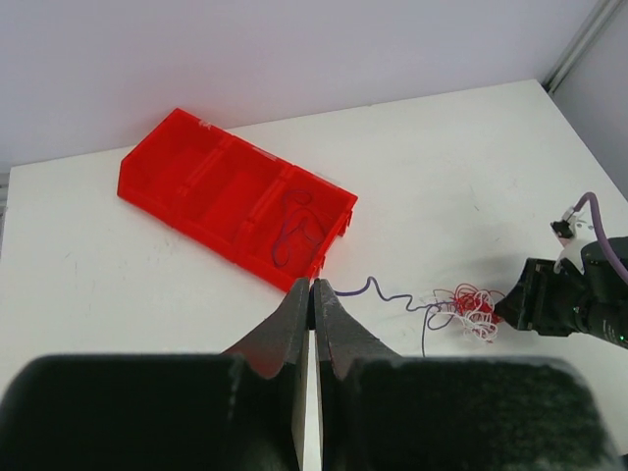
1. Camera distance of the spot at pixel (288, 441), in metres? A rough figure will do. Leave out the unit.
0.06
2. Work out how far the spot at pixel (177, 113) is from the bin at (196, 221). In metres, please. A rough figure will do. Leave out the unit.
0.19
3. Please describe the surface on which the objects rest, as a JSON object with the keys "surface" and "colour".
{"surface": "tabletop", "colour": "white"}
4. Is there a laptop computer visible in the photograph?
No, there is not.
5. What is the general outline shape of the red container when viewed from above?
Rectangular
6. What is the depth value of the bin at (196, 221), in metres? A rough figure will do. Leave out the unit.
0.64
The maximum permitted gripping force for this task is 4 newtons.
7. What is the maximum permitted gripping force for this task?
4 newtons
